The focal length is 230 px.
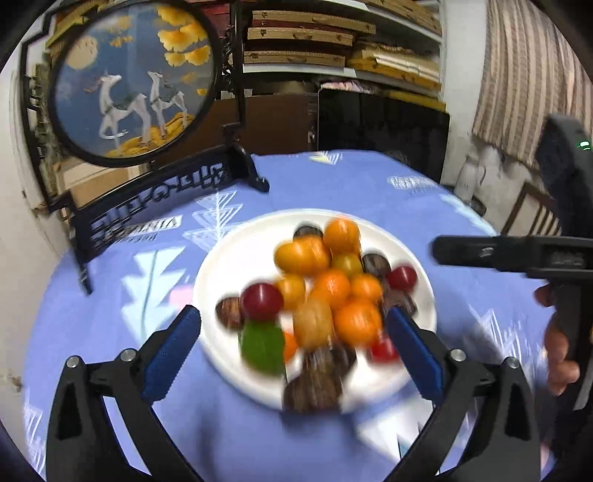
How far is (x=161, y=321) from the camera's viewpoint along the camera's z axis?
0.218 metres

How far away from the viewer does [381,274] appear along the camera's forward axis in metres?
0.246

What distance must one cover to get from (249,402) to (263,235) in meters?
0.205

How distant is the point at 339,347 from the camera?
0.178m

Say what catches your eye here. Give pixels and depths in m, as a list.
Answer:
- white plate (222, 352): 0.170 m
- fruits (320, 294): 0.206 m

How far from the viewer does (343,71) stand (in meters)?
0.969

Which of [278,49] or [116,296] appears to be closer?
[116,296]

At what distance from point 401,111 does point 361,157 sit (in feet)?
2.668

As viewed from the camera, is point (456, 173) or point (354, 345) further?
point (456, 173)

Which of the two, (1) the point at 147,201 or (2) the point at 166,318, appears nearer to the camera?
(2) the point at 166,318

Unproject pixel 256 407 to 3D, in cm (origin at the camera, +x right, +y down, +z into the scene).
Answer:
(-3.2, 14.1, 15.9)

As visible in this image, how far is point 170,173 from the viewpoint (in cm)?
34.8

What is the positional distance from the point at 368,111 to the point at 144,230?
118.0 cm

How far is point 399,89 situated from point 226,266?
152.0 centimetres

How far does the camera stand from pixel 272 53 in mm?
823

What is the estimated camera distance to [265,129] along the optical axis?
3.427 feet

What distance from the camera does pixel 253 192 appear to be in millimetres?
451

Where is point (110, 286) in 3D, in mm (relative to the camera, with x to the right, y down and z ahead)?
(-263, 61, 245)
